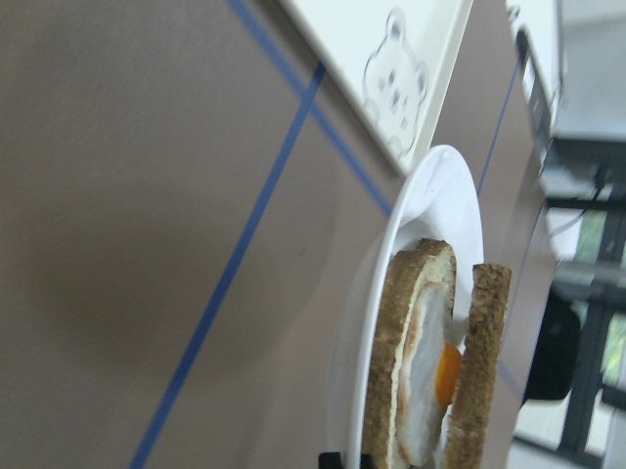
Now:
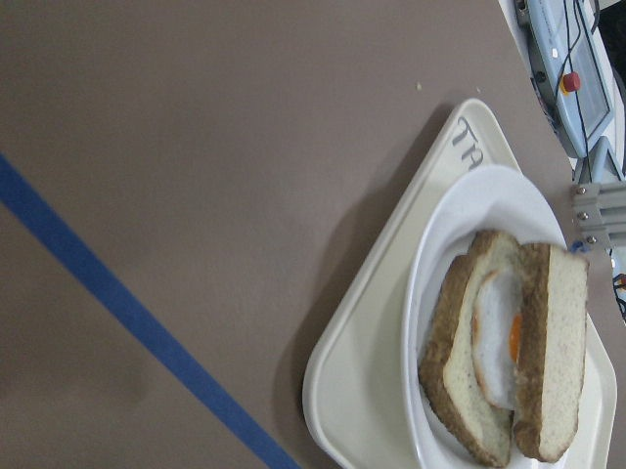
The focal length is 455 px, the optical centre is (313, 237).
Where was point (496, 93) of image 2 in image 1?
out of view
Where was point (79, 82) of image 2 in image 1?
out of view
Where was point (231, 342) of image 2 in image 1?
out of view
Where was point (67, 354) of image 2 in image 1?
out of view
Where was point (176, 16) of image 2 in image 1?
out of view
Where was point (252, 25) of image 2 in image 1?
out of view
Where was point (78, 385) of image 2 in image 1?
out of view
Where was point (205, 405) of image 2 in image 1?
out of view
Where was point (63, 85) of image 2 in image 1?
out of view
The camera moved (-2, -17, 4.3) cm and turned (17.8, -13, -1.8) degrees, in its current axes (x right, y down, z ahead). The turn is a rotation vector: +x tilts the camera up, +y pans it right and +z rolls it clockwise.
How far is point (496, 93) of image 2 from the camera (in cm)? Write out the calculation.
Match in image 1: out of view, so can't triangulate
Depth ≈ 37.7 cm
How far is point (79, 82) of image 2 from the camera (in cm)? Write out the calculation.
Match in image 1: out of view, so can't triangulate
Depth ≈ 16.2 cm
